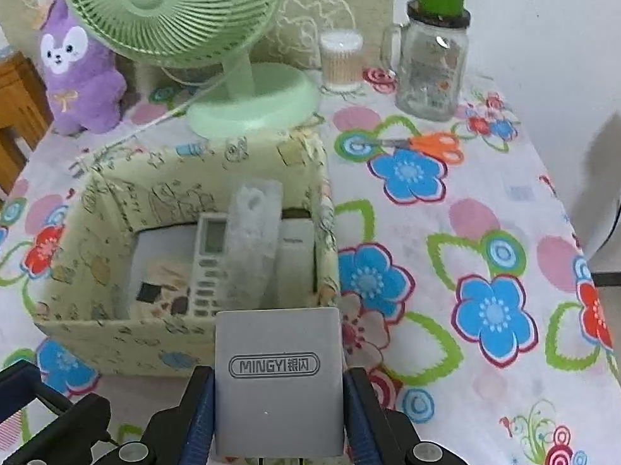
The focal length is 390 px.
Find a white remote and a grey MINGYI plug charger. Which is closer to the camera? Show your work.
White remote: pixel (208, 259), depth ≈ 30.5 cm
Grey MINGYI plug charger: pixel (278, 354), depth ≈ 11.4 cm
Compare the depths: 11.4 < 30.5
Answer: grey MINGYI plug charger
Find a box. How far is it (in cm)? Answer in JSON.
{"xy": [131, 347], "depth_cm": 23.3}
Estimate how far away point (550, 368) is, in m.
0.26
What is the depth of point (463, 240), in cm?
33.0
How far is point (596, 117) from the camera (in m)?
0.50
